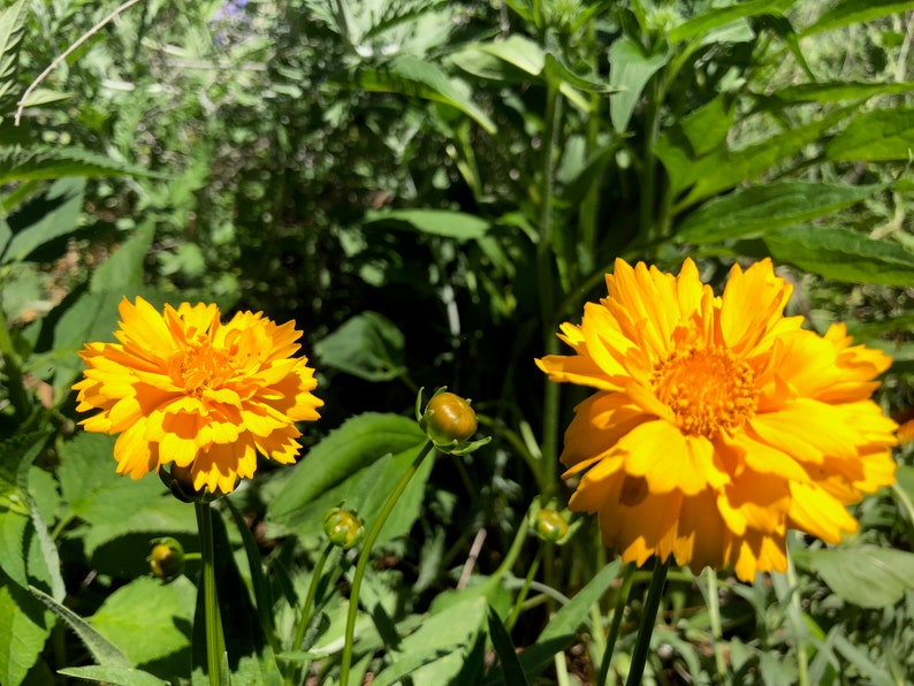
**Question:** Quick one: depth of the orange flower center near (x=706, y=389)? I need it in centimetres.
**Answer:** 19.3

**Question:** From the camera's viewpoint, is the thin stem near (x=307, y=608) closer in than point (x=360, y=429)? Return a boolean.
**Answer:** True

**Question:** distance from camera to point (x=206, y=378)? I need it in centimetres.
**Answer:** 20.0

**Question:** Who is nearer to the camera, point (x=827, y=376) or point (x=886, y=581)?
**Answer:** point (x=827, y=376)

**Question:** distance from the thin stem near (x=307, y=608) to the orange flower center near (x=706, y=389)? I need it in centimetres.
**Answer:** 8.3

